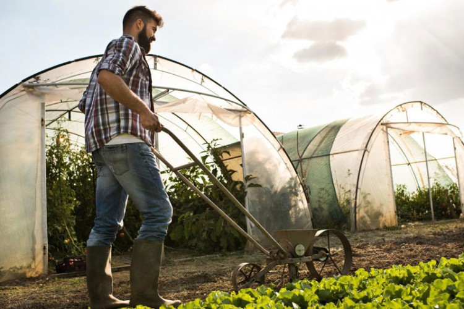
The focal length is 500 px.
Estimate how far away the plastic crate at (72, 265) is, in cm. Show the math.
Edges: (55, 266), (85, 263)
True size ≈ 35.8 cm
Size in the image = √((85 - 55)² + (266 - 263)²) = 30 px
Depth = focal length · true size / size in the image = 500 · 35.8 / 30 = 596.7 cm
